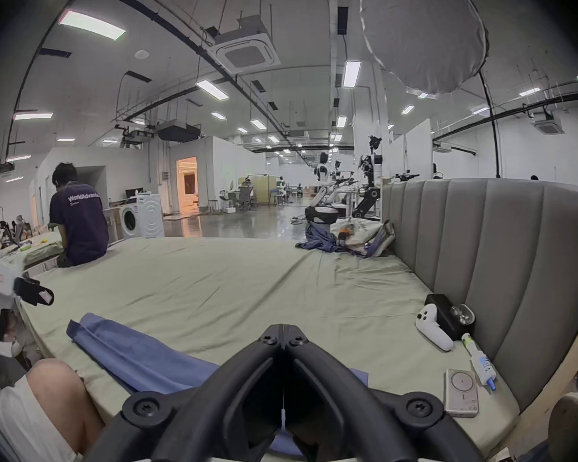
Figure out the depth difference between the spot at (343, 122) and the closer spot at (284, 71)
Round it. around 1.3 metres
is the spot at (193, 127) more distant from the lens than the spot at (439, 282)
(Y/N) Y
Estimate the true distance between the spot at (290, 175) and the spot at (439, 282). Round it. around 7.3 metres
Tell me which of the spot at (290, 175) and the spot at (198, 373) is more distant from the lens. the spot at (290, 175)
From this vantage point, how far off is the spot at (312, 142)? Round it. around 7.6 metres
